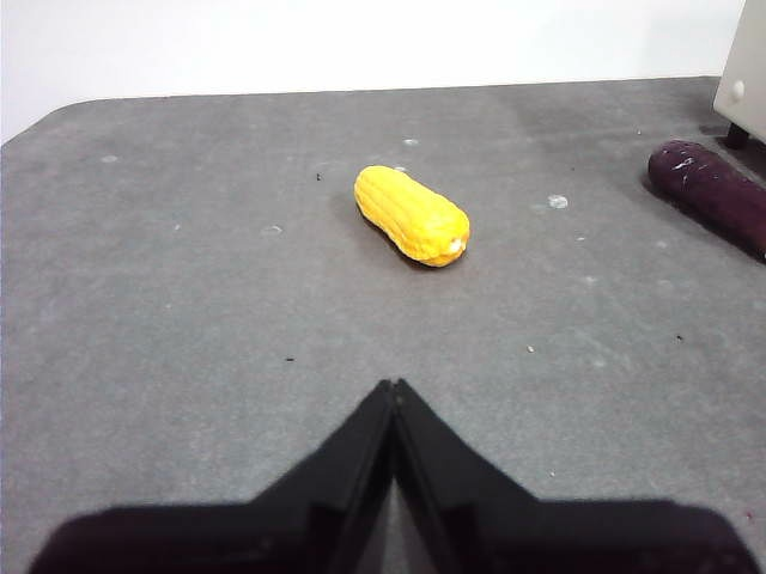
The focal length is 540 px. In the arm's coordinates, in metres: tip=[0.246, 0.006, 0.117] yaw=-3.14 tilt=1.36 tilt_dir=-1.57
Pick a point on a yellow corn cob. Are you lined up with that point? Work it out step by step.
Yellow corn cob: pixel (426, 226)
Where the gripper would land if lowered straight down: below the picture
Offset right in the picture ≈ 0.021 m
Offset up in the picture ≈ 0.227 m
Picture right, in the arm's axes = (cos(yaw), sin(yaw)) = (cos(-3.14), sin(-3.14)) = (-1.000, -0.002)
Picture up, in the arm's axes = (-sin(yaw), cos(yaw)) = (0.002, -1.000)
Move = offset right × picture right + offset up × picture up = 0.021 × (-1.000, -0.002) + 0.227 × (0.002, -1.000) = (-0.021, -0.227) m
Target = tip + move = (0.246, 0.006) + (-0.021, -0.227) = (0.225, -0.221) m
Length of the move = √((-0.021)² + (-0.227)²) = 0.228 m
Lined up (within 0.02 m)? 0.228 ≥ 0.02, so no
